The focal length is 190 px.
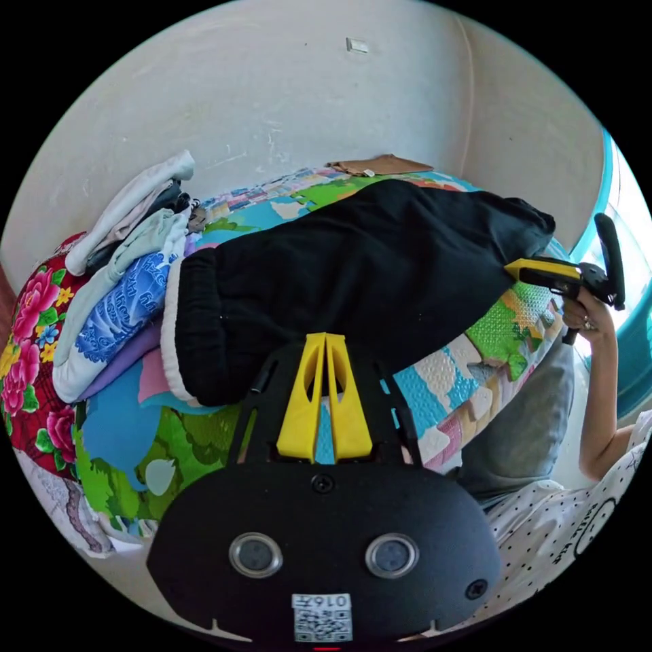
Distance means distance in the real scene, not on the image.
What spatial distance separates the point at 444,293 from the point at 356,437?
218 mm

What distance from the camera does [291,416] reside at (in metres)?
0.07

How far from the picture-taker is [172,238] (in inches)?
9.35

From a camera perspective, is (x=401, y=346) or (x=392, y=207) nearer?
(x=401, y=346)

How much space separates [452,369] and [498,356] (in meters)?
0.07

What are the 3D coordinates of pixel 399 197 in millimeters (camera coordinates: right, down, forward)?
(155, -287, 333)

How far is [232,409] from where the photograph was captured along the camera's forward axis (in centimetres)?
18.8

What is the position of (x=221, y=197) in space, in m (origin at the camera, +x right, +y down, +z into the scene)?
(-0.473, -0.601, 0.654)

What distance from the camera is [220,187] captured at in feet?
2.08

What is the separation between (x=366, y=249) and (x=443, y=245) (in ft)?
0.42

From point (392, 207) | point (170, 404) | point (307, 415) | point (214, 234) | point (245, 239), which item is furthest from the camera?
point (214, 234)

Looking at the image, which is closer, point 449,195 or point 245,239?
point 245,239

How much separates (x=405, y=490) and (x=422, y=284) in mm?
226

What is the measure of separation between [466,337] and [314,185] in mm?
679

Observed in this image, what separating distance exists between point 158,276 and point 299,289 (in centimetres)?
18.1

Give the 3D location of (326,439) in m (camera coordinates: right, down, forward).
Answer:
(-0.001, 0.103, 0.167)

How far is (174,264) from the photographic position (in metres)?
0.20

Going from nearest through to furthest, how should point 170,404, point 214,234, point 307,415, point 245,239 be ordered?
point 307,415, point 170,404, point 245,239, point 214,234

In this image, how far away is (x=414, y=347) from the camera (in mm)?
195

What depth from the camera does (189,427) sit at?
17.7 centimetres

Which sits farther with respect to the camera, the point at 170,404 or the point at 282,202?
the point at 282,202

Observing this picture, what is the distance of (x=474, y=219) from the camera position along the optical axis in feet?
1.01

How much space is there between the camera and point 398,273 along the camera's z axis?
0.752 ft
